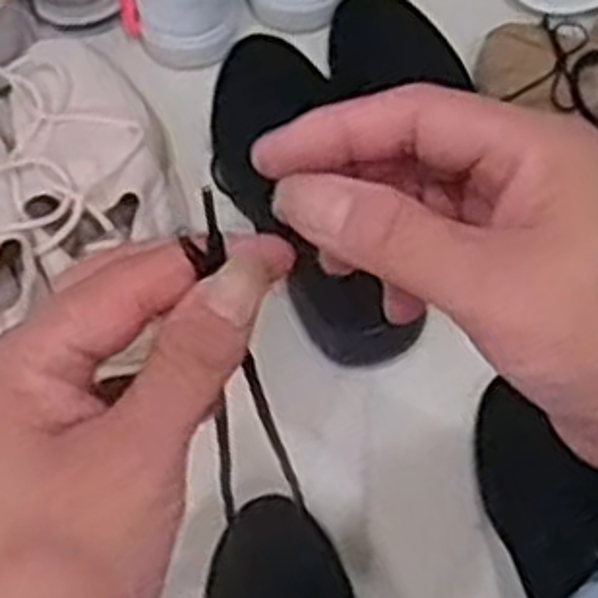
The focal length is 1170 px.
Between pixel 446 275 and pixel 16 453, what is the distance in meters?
0.11

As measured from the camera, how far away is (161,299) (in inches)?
11.85

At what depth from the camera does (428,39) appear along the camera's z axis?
84.4 cm

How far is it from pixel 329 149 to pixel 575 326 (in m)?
0.08

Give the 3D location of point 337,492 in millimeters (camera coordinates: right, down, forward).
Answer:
(25, 118, 736)

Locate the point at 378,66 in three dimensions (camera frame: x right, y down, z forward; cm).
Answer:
(5.7, -16.7, 83.5)

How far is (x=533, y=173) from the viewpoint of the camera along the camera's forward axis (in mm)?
291

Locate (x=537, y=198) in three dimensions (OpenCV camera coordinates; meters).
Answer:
(0.060, -0.025, 0.289)

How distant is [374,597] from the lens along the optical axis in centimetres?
72.0

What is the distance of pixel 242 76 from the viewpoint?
0.84 meters

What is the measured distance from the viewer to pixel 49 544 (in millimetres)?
267

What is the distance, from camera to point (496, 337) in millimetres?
281

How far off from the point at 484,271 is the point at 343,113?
0.06 metres

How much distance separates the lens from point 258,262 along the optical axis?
30.4 cm

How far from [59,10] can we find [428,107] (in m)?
0.63

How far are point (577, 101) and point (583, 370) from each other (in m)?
0.56

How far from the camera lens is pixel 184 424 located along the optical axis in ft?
0.94

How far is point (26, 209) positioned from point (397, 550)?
1.015 feet
